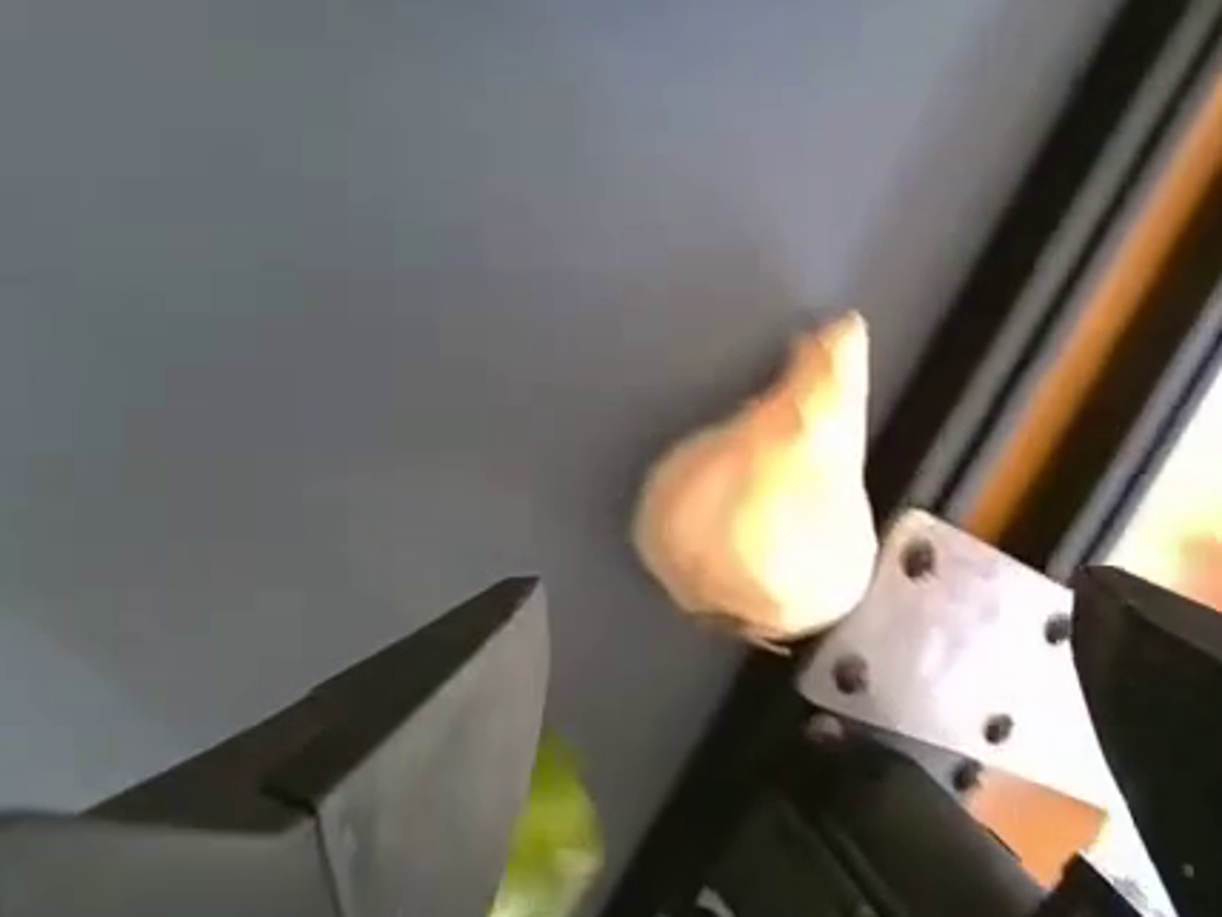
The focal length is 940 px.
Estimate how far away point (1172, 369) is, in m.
0.236
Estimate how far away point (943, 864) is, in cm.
18.8
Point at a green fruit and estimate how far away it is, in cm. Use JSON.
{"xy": [558, 852], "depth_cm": 18.1}
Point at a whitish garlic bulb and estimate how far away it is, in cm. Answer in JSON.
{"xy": [755, 535], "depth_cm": 18.5}
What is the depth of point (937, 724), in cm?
22.3
